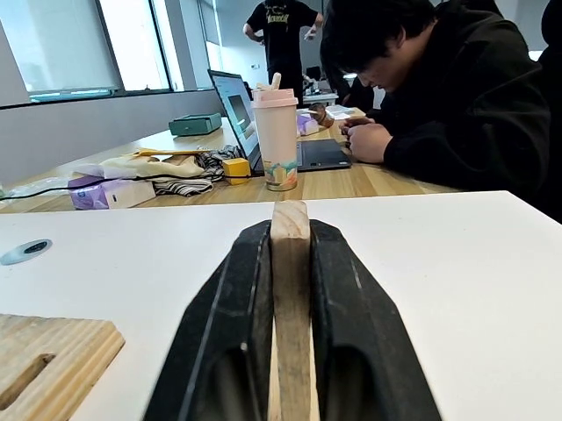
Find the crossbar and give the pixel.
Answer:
(290,264)

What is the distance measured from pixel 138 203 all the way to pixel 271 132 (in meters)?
0.289

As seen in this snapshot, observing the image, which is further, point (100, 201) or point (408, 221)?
point (100, 201)

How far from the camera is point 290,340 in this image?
0.096m

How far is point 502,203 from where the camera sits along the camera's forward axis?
35.0 centimetres

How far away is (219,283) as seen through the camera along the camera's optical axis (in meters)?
0.066

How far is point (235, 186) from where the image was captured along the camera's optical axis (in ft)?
1.838

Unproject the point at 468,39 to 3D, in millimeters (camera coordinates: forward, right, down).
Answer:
(489, 338, -335)

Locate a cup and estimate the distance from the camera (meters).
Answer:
(277, 132), 0.471 meters

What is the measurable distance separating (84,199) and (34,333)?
35.5 cm

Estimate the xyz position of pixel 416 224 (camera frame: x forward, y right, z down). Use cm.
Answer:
(32.0, 15.6, 0.4)

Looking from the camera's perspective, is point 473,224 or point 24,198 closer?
point 473,224

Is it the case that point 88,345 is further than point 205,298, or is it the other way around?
point 88,345

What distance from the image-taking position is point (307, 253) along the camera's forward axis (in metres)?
0.083

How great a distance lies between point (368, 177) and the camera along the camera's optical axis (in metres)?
0.552

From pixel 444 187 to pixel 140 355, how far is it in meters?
0.498

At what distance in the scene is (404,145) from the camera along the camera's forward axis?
1.733 ft

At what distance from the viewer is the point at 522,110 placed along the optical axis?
42.1 cm

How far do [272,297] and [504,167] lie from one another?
0.488 metres
